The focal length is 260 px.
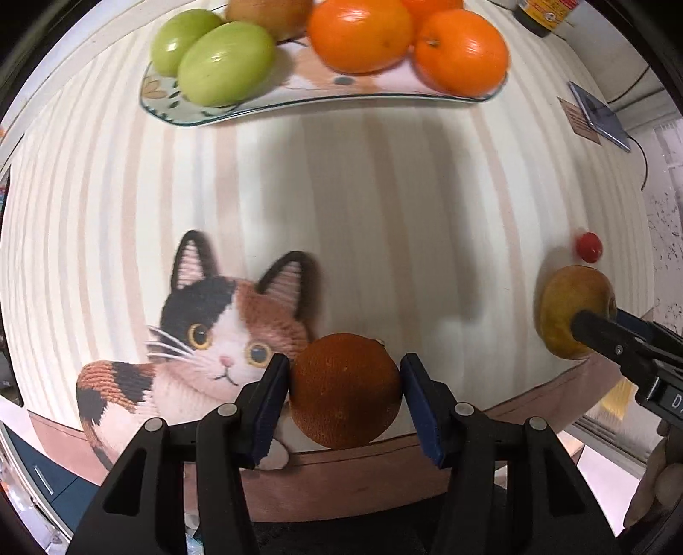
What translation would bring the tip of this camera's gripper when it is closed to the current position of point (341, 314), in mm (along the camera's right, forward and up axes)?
(-1, 12, 22)

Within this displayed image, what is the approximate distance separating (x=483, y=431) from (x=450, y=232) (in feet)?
0.378

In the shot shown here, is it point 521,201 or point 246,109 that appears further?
point 521,201

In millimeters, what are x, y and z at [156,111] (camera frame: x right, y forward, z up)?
(-116, 101, 111)

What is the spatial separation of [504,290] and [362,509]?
0.635ft

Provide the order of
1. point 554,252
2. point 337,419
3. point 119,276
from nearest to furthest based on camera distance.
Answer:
point 337,419, point 119,276, point 554,252

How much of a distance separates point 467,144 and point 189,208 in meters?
0.185

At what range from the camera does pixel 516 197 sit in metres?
0.148

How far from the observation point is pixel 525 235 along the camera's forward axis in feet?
0.490

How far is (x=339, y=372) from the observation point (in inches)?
3.93

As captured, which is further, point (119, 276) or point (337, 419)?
point (119, 276)

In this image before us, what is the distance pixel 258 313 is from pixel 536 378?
8.10 inches

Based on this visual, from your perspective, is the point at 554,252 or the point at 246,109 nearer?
the point at 246,109

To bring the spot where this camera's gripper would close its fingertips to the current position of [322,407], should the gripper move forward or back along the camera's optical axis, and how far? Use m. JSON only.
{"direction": "back", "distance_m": 0.034}

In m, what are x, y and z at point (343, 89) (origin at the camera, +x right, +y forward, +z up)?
(0.000, 0.126, 0.124)

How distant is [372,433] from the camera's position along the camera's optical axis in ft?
0.334

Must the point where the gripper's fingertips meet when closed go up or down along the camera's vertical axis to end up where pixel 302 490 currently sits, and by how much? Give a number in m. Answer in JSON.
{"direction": "down", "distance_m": 0.108}

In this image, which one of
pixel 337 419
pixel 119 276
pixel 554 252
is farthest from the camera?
pixel 554 252

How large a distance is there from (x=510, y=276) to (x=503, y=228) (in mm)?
32

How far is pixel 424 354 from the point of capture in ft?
0.482

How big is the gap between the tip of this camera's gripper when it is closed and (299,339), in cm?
2.8

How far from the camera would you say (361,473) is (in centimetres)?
14.8

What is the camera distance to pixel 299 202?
0.139m

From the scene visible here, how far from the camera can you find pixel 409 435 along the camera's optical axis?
14.9cm

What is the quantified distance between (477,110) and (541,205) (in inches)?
3.41

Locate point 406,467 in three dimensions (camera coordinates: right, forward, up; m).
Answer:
(0.044, 0.150, -0.124)

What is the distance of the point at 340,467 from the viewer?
0.483ft
